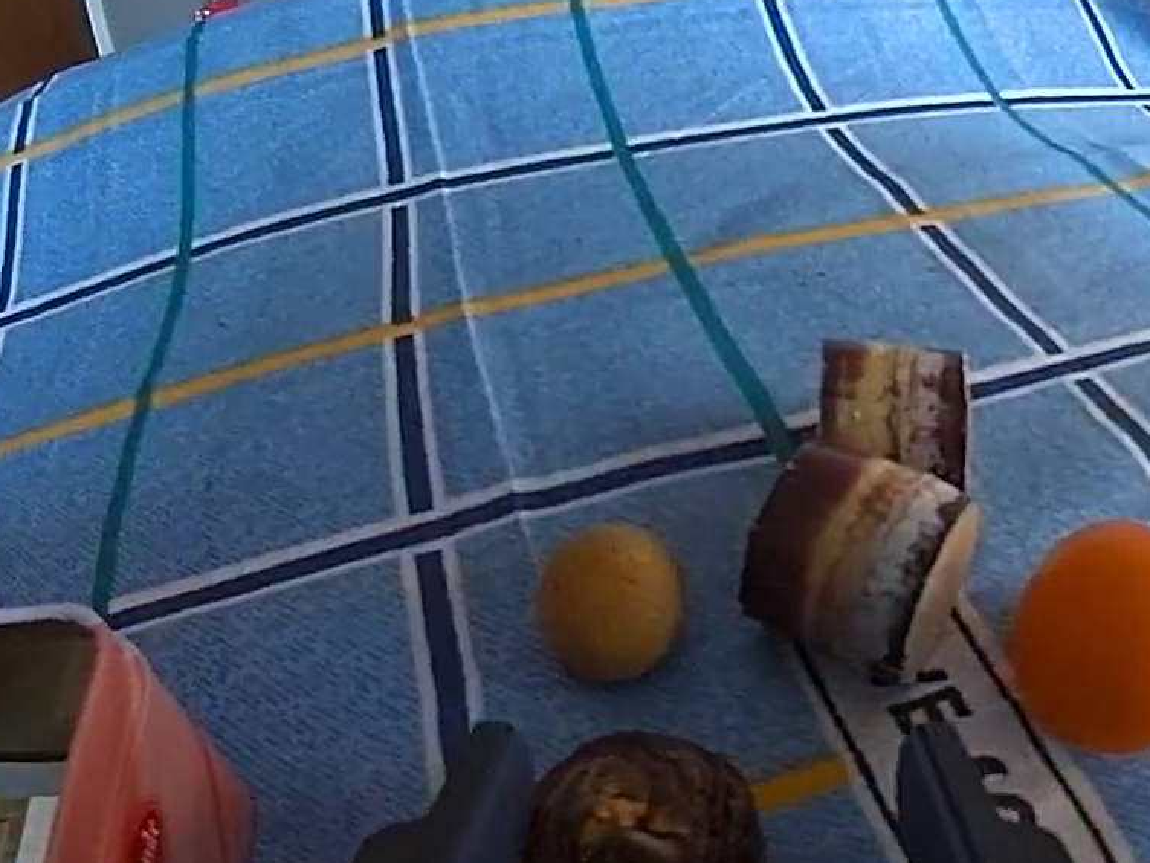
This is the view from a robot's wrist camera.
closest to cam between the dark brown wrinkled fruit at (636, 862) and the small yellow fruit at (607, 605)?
The dark brown wrinkled fruit is closer.
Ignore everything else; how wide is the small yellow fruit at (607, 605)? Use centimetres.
2.5 centimeters
